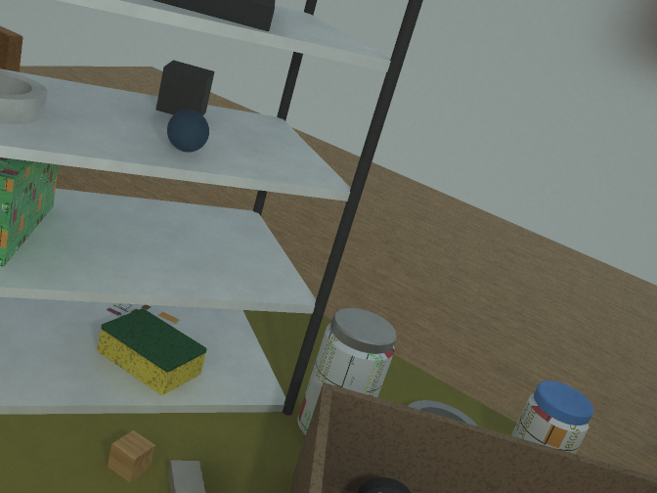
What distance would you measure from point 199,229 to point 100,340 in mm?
186

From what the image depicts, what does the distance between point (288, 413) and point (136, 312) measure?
0.228 meters

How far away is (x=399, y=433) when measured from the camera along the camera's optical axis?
2.446ft

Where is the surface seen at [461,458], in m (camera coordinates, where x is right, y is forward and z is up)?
(0.139, 0.752, -0.220)

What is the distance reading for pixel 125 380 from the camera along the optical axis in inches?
32.56

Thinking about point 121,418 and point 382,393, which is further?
point 382,393

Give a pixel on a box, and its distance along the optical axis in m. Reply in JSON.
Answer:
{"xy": [6, 206], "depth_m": 0.679}

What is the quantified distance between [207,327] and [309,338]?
209mm

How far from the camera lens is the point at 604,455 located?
267.9cm

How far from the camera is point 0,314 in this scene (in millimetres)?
873

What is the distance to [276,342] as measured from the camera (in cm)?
101.7

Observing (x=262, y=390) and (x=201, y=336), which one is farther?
(x=201, y=336)

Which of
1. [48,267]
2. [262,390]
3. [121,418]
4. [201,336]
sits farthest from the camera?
[201,336]

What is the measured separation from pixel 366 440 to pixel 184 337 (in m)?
0.262

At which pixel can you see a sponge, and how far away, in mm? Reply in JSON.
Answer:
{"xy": [152, 350], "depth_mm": 826}

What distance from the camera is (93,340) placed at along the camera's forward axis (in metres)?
0.878

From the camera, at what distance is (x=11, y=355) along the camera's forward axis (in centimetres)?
80.8

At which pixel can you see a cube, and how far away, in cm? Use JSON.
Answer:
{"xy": [131, 456], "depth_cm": 69.2}

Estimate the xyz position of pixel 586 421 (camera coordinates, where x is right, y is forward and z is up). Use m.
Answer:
(0.282, 0.798, -0.192)

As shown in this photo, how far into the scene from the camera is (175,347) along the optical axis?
0.845m
